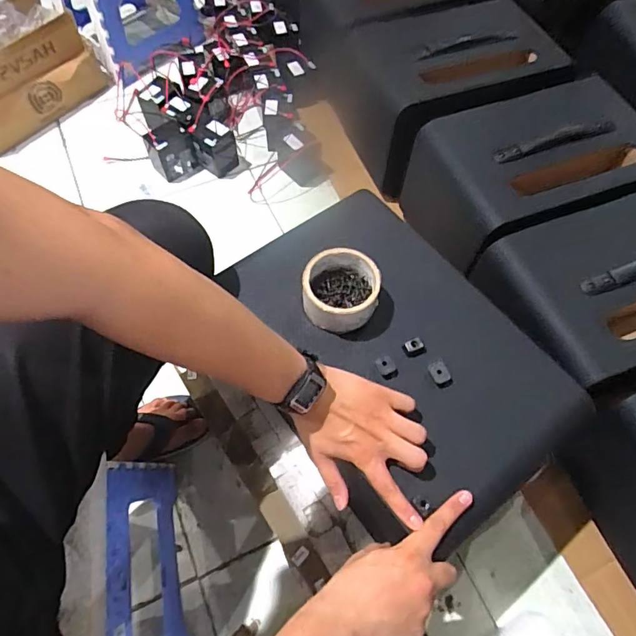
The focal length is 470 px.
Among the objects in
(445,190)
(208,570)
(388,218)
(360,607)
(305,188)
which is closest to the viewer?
(360,607)

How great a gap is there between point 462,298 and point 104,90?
1.216 m

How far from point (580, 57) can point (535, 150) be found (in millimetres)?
357

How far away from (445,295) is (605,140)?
0.550m

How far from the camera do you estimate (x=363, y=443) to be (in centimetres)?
46.2

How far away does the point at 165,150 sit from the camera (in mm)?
1105

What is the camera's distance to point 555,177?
84.1cm

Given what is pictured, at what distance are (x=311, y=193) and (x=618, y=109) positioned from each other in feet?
2.109

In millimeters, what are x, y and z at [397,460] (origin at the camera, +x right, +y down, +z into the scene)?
(81, 146, 477)

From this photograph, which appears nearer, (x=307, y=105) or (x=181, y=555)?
(x=181, y=555)

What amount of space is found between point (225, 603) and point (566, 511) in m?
0.579

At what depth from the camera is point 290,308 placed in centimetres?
55.3

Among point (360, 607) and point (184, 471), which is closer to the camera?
point (360, 607)

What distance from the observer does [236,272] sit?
595 millimetres

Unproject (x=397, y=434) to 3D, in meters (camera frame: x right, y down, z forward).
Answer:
(0.079, 0.116, 0.465)

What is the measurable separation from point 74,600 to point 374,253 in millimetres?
497

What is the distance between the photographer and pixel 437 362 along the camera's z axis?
1.749ft

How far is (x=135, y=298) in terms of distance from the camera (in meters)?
0.283

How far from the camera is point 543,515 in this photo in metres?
0.787

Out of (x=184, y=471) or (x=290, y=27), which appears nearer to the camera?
(x=184, y=471)

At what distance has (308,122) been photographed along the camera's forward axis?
122.5 cm

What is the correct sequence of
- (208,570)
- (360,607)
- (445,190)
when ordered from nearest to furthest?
(360,607)
(208,570)
(445,190)

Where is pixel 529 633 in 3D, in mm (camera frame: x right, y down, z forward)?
(304, 454, 672)
